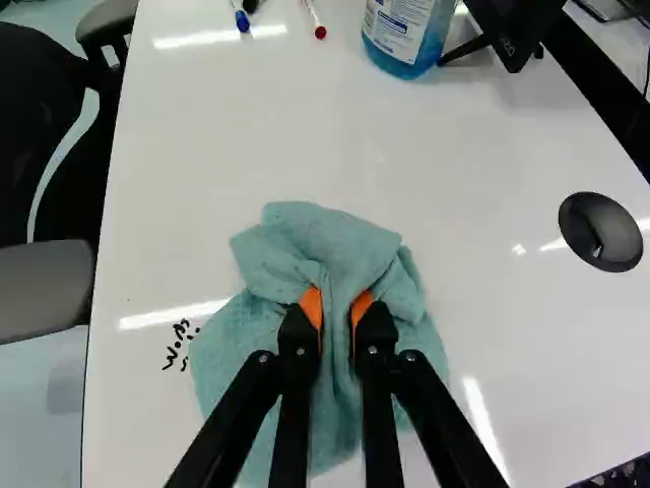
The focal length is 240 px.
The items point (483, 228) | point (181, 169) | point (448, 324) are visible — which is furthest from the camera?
point (181, 169)

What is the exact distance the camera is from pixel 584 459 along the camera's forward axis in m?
0.18

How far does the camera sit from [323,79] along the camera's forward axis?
1.029 ft

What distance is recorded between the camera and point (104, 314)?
0.21 m

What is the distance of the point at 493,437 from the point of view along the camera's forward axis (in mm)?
183

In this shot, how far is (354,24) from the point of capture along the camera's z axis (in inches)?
13.91

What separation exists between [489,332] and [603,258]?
14.8cm

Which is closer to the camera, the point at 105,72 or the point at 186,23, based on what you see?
the point at 186,23

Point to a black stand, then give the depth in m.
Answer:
(508, 29), 0.255 m

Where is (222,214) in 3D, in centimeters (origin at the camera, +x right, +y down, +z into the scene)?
(-11.4, -4.1, 24.7)

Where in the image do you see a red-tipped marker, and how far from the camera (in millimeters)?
[316,23], 334 millimeters

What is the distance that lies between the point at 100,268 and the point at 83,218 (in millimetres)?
402

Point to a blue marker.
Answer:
[242, 21]

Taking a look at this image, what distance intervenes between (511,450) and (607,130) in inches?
15.06

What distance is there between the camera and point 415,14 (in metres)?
0.25

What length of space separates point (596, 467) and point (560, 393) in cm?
5.8

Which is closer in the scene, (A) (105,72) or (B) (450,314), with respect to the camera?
(B) (450,314)

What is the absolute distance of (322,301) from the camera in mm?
177

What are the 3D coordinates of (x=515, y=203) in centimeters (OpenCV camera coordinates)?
(18.9, -5.3, 25.3)

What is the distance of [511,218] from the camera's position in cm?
24.8

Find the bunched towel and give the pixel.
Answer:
(331,245)
